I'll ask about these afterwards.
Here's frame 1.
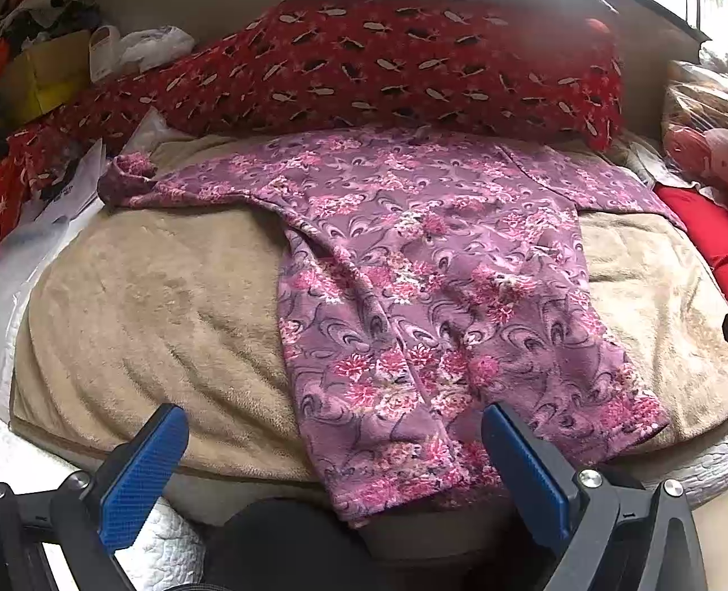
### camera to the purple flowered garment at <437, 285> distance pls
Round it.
Approximately 25 cm

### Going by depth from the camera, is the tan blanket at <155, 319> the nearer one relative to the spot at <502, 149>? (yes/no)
Yes

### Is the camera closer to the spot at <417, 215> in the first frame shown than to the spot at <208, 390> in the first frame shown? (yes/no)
No

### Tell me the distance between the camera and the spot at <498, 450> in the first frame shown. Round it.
Approximately 9 cm

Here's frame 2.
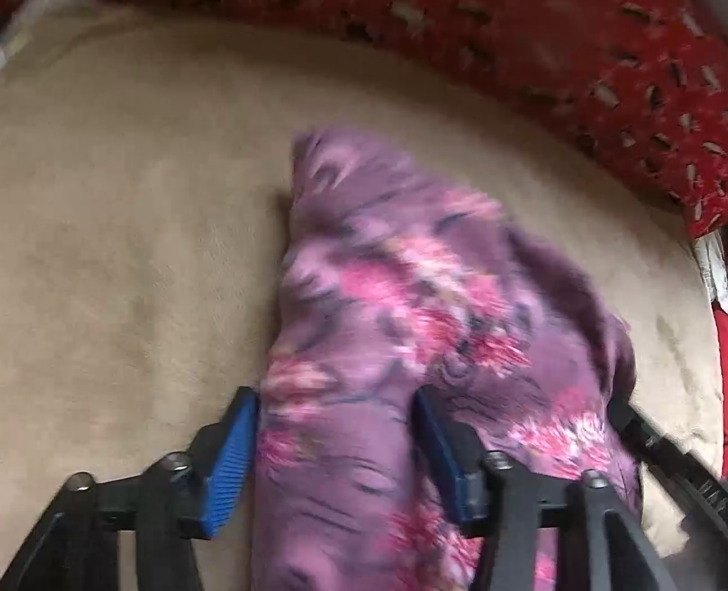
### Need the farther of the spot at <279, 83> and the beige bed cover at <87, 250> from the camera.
The spot at <279, 83>

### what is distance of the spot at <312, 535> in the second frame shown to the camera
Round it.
Approximately 8 cm

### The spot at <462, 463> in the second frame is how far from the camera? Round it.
Approximately 7 cm

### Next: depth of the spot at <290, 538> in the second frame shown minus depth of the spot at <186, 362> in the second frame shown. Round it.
Approximately -3 cm

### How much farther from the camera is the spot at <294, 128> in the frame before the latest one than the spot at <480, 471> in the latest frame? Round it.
48 cm

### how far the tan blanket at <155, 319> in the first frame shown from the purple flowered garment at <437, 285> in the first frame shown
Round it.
Approximately 21 cm

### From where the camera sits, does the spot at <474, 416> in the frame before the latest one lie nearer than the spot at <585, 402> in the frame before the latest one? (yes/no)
No

